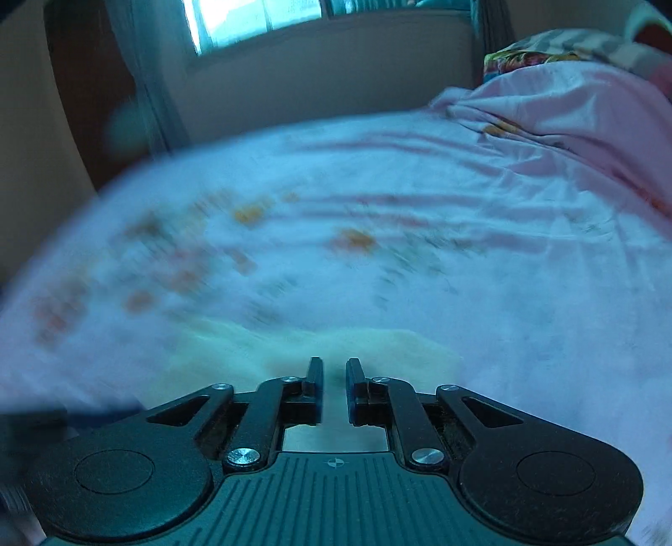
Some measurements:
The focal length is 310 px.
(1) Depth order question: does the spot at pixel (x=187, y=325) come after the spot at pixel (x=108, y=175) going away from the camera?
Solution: no
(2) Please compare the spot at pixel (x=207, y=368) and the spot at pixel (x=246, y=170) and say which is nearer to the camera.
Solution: the spot at pixel (x=207, y=368)
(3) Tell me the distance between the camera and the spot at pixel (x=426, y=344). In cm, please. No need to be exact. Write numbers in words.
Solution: twenty-two centimetres
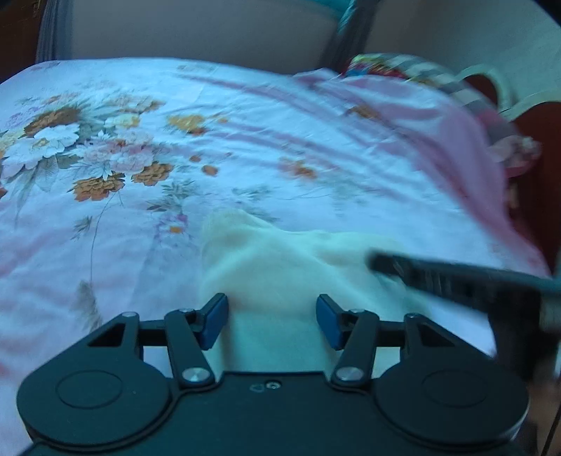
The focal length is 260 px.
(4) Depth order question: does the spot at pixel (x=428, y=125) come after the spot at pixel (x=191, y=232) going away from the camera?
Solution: yes
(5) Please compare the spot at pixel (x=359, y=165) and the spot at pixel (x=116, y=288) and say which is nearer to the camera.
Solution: the spot at pixel (x=116, y=288)
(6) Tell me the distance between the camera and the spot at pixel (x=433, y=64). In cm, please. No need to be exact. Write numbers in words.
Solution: sixty-seven centimetres
